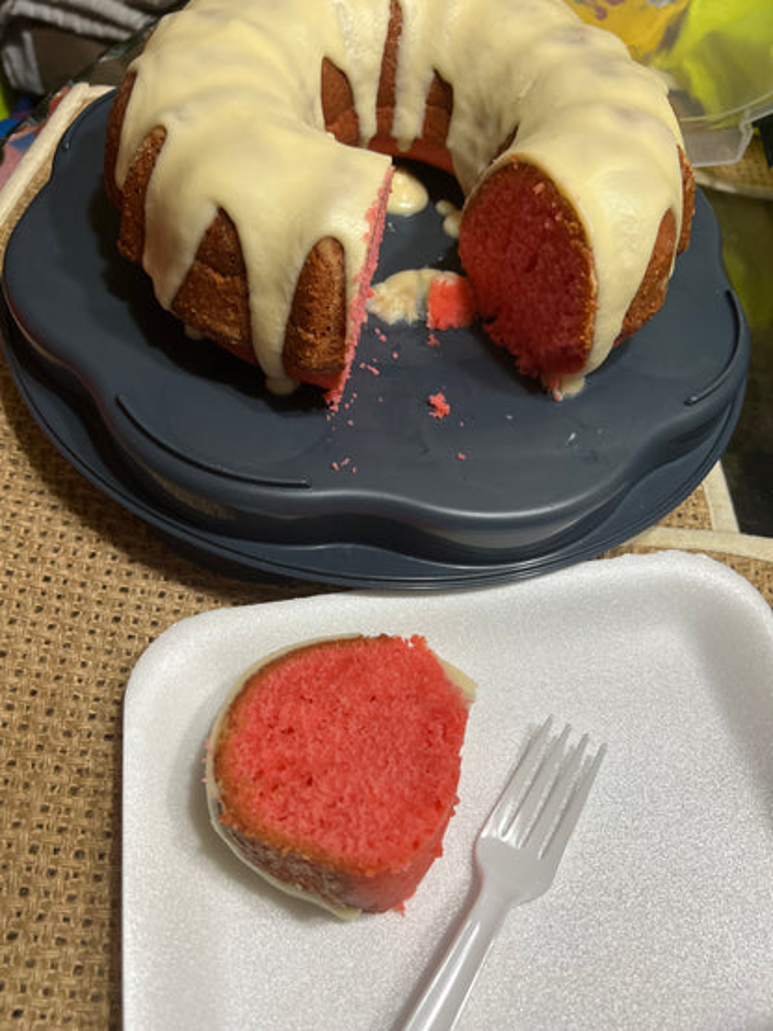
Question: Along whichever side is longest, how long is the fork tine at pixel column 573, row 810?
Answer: 4 cm

